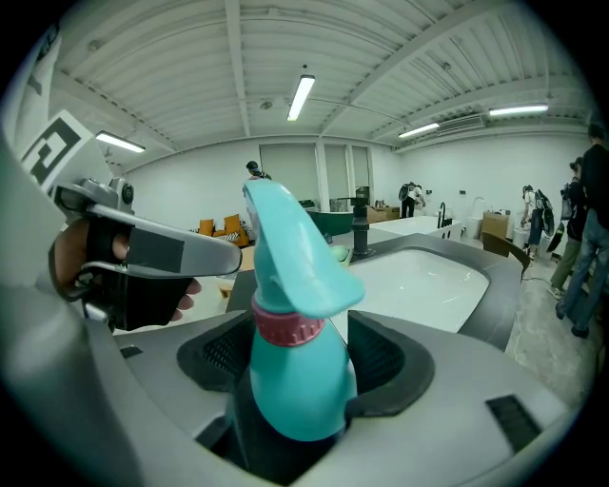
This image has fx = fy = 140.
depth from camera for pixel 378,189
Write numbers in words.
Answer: four hundred eighteen centimetres
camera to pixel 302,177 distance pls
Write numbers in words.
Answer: three hundred seventy-six centimetres
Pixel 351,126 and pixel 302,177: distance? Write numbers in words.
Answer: two hundred centimetres
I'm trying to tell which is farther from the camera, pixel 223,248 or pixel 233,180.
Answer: pixel 233,180
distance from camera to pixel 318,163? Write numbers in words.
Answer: three hundred seventy centimetres
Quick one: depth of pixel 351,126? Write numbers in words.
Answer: three hundred twenty-one centimetres
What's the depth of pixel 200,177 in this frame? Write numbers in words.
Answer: two hundred ninety-six centimetres
